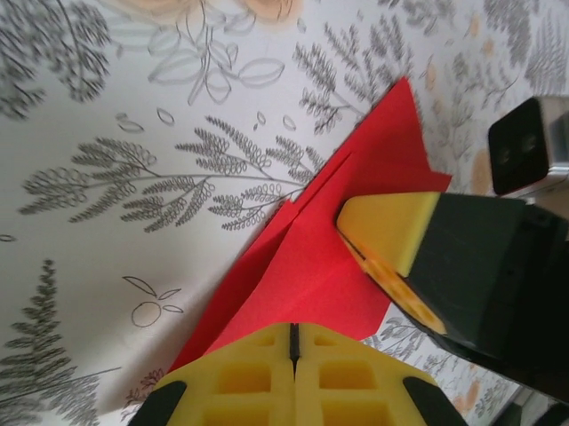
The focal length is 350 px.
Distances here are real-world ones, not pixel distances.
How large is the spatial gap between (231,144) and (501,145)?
0.490ft

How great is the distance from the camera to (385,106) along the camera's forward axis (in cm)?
16.7

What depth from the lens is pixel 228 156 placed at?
0.12 m

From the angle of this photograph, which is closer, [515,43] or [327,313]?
[327,313]

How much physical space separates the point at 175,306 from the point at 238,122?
6.3 cm

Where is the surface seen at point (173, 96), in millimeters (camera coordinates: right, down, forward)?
(-33, -34, 100)

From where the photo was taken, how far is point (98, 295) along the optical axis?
0.304 feet

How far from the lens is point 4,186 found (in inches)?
3.04

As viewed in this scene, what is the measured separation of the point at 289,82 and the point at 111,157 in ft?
0.23

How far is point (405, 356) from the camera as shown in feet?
0.71

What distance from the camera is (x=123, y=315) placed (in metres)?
0.10

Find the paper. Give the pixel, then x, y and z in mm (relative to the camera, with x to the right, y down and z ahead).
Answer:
(303, 266), at (6, 22, 140)

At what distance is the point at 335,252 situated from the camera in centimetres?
15.4

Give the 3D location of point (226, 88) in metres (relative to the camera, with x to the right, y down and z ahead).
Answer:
(-0.020, -0.040, 0.111)

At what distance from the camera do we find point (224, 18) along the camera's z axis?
0.11 m

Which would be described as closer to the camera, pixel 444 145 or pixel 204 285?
pixel 204 285

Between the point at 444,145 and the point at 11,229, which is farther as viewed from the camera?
the point at 444,145

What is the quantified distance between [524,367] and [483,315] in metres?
0.02
